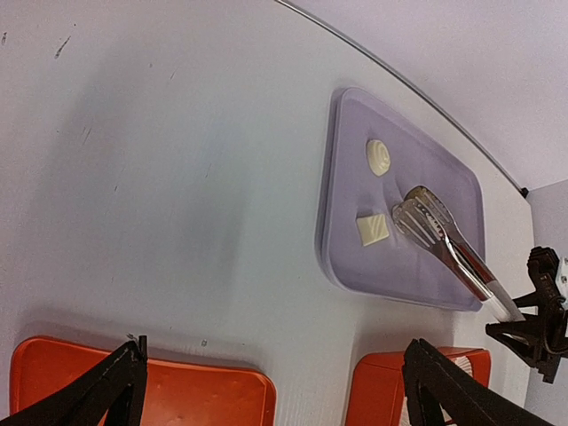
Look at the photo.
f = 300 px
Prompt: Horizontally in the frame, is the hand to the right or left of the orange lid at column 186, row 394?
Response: Right

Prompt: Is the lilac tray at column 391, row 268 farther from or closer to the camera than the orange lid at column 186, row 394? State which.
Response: Farther

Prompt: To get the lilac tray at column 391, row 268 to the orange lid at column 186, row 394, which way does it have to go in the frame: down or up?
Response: Down

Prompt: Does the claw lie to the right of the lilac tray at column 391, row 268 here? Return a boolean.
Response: False

